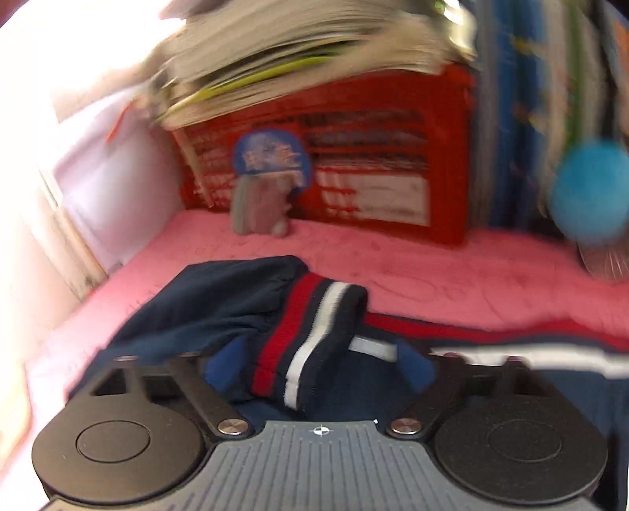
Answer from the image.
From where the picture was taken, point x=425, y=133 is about 16.7 cm away.
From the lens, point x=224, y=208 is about 33.0 cm away.
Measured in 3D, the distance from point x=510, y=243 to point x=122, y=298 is 37.0 cm.
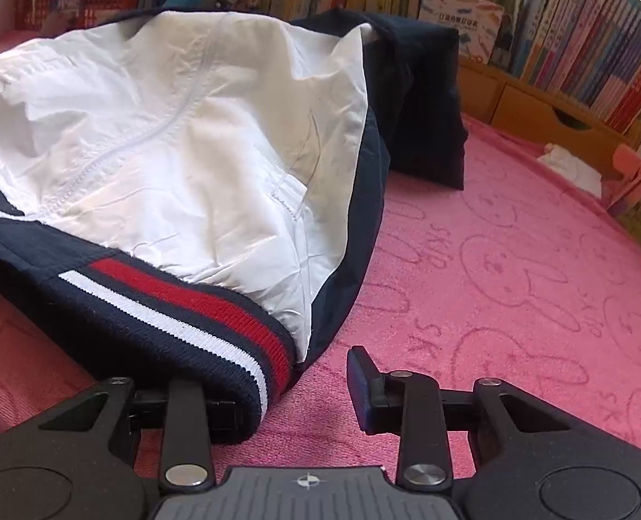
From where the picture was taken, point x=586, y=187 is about 44.3 cm away.
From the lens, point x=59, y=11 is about 56.6 cm away.
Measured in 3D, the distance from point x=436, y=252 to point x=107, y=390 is 23.7 cm.
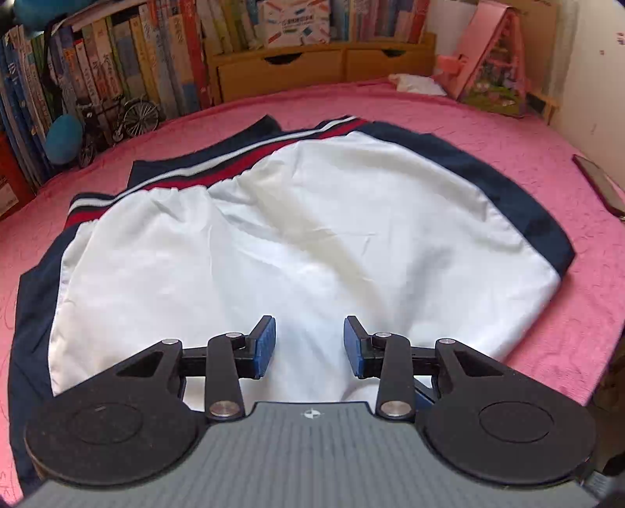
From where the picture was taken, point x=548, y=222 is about 18.7 cm away.
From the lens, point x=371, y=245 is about 18.8 cm away.
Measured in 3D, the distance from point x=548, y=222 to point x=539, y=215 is 1.1 cm.
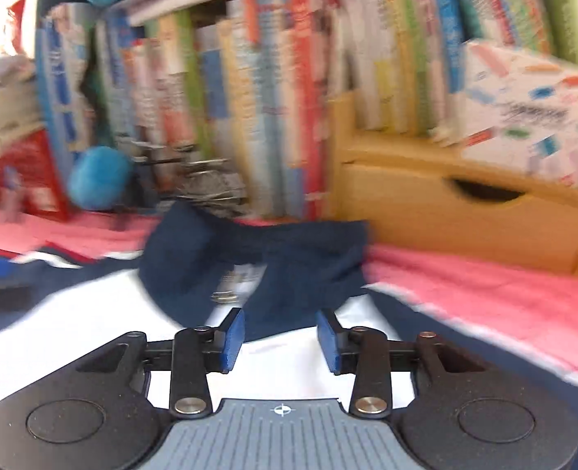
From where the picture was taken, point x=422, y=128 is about 23.6 cm away.
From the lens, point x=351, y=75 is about 23.1 cm away.
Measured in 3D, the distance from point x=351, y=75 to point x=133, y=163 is 24.2 cm.
